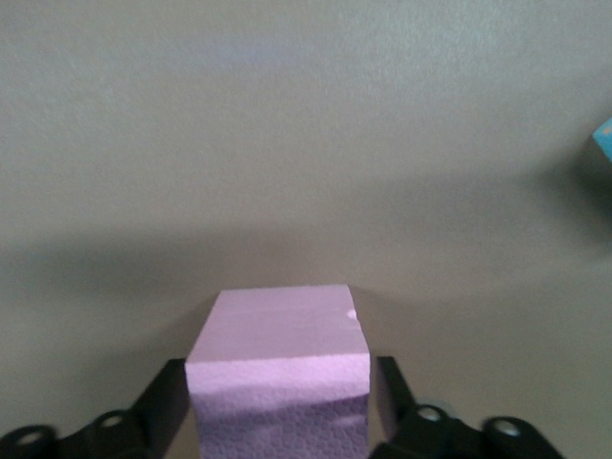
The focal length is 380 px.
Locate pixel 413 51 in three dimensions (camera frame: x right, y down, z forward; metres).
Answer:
(0.045, -0.074, 0.157)

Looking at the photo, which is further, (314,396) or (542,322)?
(542,322)

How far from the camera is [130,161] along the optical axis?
16.3 centimetres

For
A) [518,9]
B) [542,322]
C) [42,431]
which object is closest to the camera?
[42,431]

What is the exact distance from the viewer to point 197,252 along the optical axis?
0.561 feet

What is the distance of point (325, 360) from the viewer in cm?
11.5

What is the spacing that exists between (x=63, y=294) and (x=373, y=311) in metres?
0.145

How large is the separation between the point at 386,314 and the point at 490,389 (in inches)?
2.76

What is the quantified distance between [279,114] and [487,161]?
0.307ft

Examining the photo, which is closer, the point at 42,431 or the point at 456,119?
the point at 42,431

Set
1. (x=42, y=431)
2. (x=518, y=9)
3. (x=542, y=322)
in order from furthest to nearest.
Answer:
1. (x=542, y=322)
2. (x=518, y=9)
3. (x=42, y=431)

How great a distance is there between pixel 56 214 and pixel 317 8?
0.469 feet

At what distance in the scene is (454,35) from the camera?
6.13 inches

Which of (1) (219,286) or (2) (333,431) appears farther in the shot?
(1) (219,286)

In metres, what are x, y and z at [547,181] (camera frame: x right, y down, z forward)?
(0.109, -0.022, 0.169)

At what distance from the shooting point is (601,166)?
168 millimetres

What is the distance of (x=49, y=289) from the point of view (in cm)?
17.4

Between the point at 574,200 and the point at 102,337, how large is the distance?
22.9 centimetres

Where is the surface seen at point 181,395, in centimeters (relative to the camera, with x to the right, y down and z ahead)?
(-4.8, 6.4, 14.4)

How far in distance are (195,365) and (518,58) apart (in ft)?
0.569

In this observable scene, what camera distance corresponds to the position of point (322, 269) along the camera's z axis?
0.568ft

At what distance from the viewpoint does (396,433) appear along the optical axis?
0.098 m

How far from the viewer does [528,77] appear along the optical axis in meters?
0.160
